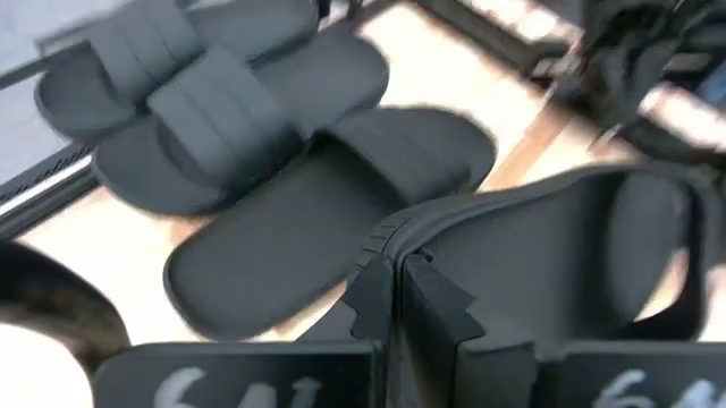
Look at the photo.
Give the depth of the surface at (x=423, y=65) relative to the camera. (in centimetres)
59.5 cm.

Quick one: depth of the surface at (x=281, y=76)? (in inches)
11.9 in.

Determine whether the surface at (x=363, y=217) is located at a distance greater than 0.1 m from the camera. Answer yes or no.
Yes.

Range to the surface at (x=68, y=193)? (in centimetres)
39.9 cm.

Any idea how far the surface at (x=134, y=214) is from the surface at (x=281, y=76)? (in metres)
0.246 m.

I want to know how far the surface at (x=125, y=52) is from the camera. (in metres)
0.255 m.

